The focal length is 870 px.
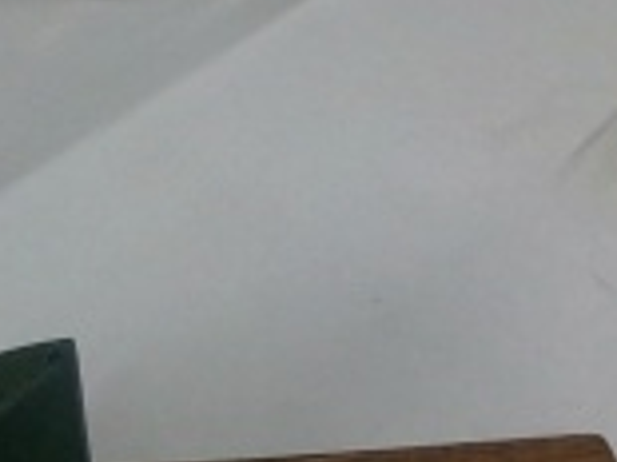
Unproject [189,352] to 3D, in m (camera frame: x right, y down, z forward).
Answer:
(-0.019, 0.020, 0.147)

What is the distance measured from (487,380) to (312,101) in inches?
2.98

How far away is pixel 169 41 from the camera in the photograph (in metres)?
0.20

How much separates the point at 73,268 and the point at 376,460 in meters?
0.07

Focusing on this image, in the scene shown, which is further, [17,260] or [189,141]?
[189,141]

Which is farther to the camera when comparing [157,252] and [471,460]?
[157,252]

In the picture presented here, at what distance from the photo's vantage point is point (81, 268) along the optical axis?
0.522 ft

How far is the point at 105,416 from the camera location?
139 millimetres

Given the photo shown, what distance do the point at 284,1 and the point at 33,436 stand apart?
0.15m

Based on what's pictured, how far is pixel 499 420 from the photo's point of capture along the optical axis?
13.7 centimetres

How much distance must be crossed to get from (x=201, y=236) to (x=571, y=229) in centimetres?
7.0

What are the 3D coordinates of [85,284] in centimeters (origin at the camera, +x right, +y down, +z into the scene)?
(-3.8, 1.0, 15.6)

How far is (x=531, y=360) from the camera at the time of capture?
0.14 metres

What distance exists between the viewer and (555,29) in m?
0.21

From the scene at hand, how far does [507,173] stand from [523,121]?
0.02 metres

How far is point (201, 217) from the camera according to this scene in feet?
0.55

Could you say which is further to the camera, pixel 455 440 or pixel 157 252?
pixel 157 252

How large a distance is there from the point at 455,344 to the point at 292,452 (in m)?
0.03

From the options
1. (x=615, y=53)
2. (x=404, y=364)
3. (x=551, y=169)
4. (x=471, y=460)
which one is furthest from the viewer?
(x=615, y=53)

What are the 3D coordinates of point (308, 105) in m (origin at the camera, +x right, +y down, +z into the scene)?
(0.001, -0.026, 0.187)

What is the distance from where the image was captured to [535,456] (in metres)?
0.12

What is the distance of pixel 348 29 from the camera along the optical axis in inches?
8.07

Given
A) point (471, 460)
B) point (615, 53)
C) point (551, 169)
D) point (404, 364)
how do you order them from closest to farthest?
point (471, 460) → point (404, 364) → point (551, 169) → point (615, 53)
